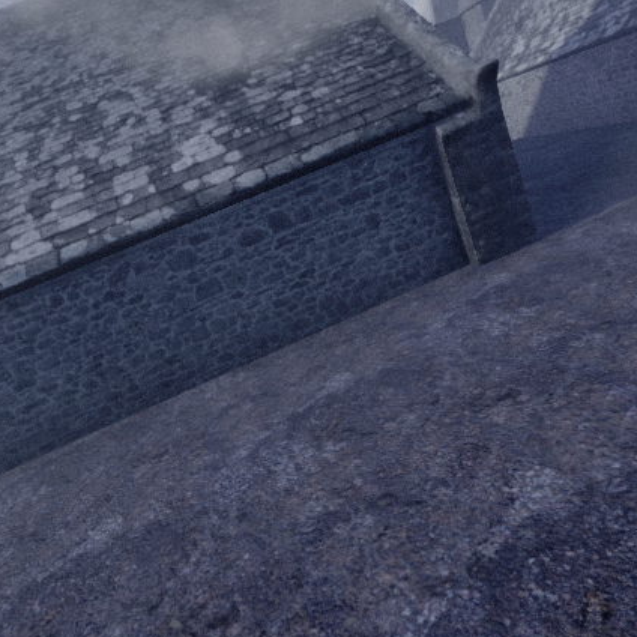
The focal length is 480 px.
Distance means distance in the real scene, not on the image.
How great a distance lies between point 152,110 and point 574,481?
9142 mm

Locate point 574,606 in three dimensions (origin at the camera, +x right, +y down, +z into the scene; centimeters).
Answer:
(156, 173, 302)

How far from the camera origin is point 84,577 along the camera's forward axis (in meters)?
5.13

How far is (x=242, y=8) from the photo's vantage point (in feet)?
33.9

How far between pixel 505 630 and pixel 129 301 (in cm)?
706

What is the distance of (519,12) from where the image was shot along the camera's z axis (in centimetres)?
2152

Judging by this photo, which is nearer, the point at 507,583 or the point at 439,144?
the point at 507,583

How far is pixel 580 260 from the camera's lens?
24.1 ft

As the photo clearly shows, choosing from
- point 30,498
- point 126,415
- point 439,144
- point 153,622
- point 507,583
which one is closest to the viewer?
point 507,583

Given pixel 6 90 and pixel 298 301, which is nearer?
pixel 298 301

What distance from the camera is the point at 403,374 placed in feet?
20.7

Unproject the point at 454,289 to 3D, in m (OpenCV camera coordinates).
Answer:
(2.37, -0.53, 8.27)

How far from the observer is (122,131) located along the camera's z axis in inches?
352

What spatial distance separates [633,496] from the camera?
3.50m

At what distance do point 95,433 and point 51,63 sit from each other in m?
8.04

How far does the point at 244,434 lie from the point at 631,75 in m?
16.8

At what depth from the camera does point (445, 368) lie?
604 cm

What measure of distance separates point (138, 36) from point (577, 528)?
1190 cm

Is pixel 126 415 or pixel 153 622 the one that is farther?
pixel 126 415

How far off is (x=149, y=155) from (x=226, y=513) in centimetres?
635

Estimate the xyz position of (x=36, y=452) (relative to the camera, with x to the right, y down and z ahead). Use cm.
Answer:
(-486, 229, 861)

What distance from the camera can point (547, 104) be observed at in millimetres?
19100

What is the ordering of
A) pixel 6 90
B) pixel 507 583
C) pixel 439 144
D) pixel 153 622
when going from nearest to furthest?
1. pixel 507 583
2. pixel 153 622
3. pixel 439 144
4. pixel 6 90
